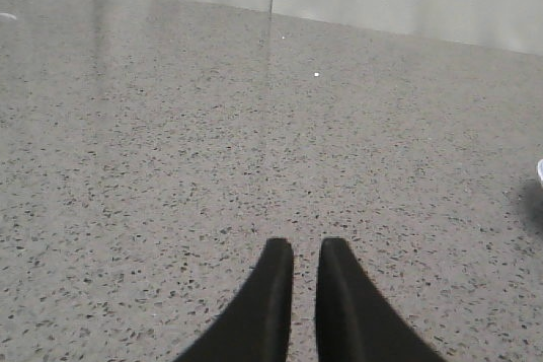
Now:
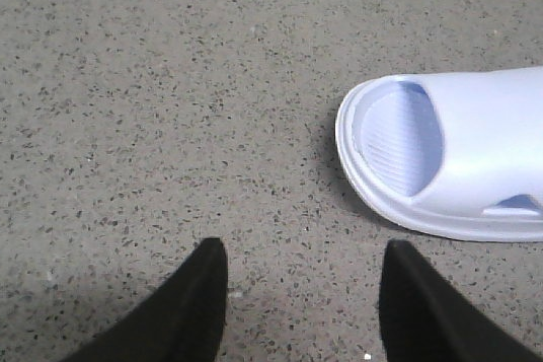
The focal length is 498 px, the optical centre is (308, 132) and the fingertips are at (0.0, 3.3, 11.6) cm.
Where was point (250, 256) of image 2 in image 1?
[469, 268]
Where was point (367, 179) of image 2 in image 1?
out of view
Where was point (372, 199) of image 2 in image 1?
out of view
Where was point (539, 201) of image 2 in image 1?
out of view
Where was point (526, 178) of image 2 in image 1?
out of view
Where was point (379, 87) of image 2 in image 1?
out of view
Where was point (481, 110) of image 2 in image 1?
out of view
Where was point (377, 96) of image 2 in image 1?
out of view
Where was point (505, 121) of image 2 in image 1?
out of view
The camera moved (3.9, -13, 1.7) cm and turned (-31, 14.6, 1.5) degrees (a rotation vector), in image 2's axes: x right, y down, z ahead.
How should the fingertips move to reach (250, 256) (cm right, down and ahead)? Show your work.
Same point in image 1: (469, 268)
Lens distortion: small
Without the rotation = (469, 268) rotated by (31, -14.6, -1.5) degrees = (334, -12)
Disparity in y = -12 - 256 = -268 px
Pixels from centre = -12 - 132 = -144 px
Depth = (focal length * move down - pixels from centre * move ahead) / disparity = (498 * (-13) - (-144) * 1.7) / (-268) = (-6474 - (-244.8)) / (-268) = -6229.2 / (-268) = 23.2 cm
Right of the camera = (x - centre x) * depth / focal length = (250 - 308) * 23.2 / 498 = -2.7 cm
Down from the camera = (y - centre y) * depth / focal length = (256 - 132) * 23.2 / 498 = 5.8 cm
From the fingertips = (right, down, depth) - fingertips = (-2.7, 5.8, 23.2) - (0.0, 3.3, 11.6) = (-2.7, 2.5, 11.6) cm
Is that point where the fingertips would close? no
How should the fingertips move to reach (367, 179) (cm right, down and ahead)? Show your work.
Same point in image 1: out of view, so can't triangulate
Depth by eye ~ 23.6 cm
Right of the camera = (x - centre x) * depth / focal length = (367 - 308) * 23.6 / 498 = 2.8 cm
Down from the camera = (y - centre y) * depth / focal length = (179 - 132) * 23.6 / 498 = 2.2 cm
From the fingertips = (right, down, depth) - fingertips = (2.8, 2.2, 23.6) - (0.0, 3.3, 11.6) = (2.8, -1.1, 12.0) cm
Is that point where the fingertips would close? no
